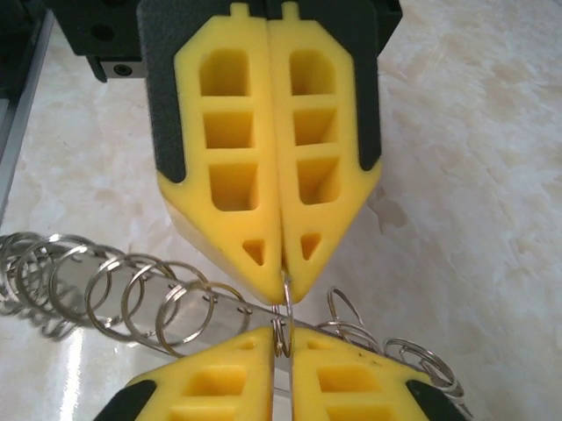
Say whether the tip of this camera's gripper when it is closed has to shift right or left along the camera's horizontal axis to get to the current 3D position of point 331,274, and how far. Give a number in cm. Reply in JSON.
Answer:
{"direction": "right", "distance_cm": 3.4}

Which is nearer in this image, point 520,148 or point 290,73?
point 290,73

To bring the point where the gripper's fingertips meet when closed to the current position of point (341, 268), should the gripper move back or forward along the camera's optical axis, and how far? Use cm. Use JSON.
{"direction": "forward", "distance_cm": 15.0}

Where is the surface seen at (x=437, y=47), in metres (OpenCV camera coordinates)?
(0.193, -0.206, 0.422)

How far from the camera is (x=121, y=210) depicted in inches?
9.84

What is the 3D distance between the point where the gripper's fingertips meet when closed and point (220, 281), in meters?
0.141

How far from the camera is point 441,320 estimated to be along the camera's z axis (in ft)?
0.752

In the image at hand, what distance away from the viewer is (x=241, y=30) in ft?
0.237

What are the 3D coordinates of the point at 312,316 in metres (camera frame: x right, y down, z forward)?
(0.020, 0.066, 0.222)

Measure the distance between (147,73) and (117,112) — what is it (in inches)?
10.56

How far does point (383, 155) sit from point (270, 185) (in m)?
0.256

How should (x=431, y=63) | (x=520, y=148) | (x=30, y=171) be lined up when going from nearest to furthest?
(x=30, y=171) < (x=520, y=148) < (x=431, y=63)

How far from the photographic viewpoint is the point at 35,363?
0.624 ft

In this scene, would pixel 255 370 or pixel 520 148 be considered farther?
pixel 520 148

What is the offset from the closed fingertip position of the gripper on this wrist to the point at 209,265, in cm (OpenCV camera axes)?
(-4.9, -0.1, 14.0)

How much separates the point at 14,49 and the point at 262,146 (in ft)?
1.240

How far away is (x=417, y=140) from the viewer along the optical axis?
1.064 feet

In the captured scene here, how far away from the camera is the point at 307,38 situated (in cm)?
7.6

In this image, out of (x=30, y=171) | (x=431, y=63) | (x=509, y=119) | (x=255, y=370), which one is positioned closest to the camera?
(x=255, y=370)

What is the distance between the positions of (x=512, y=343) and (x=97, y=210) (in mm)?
299

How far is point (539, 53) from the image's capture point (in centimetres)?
44.1

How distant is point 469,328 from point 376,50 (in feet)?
0.702

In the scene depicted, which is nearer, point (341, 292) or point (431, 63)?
point (341, 292)

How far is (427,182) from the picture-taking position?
0.297 metres

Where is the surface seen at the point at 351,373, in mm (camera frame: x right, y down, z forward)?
(15, 33, 71)

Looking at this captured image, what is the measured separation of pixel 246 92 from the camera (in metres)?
0.077

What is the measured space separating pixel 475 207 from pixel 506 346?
11.3cm
